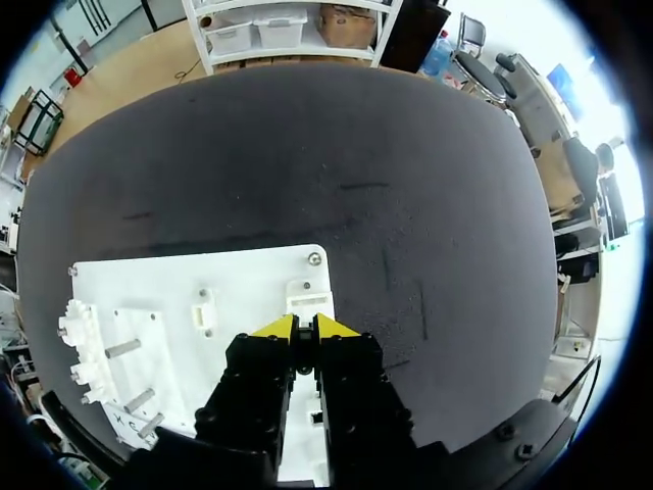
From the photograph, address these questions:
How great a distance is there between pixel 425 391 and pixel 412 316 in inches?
3.48

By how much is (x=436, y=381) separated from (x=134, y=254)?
31.6 cm

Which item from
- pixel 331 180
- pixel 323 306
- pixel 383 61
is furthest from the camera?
pixel 383 61

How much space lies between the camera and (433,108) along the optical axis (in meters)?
0.210

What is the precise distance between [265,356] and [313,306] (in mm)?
64

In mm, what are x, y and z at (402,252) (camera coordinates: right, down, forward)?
(74, 12, 173)

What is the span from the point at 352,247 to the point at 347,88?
0.181m

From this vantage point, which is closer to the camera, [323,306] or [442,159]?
[323,306]

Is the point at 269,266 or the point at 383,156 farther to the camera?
the point at 383,156

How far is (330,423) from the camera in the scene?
0.146 feet

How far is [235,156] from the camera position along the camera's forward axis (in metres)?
0.174

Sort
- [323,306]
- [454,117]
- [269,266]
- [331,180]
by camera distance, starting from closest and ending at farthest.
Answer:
[323,306] → [269,266] → [331,180] → [454,117]

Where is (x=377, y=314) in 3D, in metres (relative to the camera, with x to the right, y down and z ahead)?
(0.050, 0.062, 0.162)

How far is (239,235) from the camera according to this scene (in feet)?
0.533

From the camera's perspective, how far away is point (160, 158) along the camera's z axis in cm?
16.7

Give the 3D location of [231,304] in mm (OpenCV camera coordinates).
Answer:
(-61, 49, 146)

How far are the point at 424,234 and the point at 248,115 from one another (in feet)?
0.667

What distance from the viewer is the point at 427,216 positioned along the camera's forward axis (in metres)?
0.181

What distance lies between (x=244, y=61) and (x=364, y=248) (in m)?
1.430

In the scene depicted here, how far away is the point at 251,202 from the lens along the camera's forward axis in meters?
0.168

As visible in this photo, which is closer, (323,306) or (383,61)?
(323,306)

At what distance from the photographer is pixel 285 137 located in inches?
7.13

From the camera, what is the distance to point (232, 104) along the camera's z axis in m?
0.184
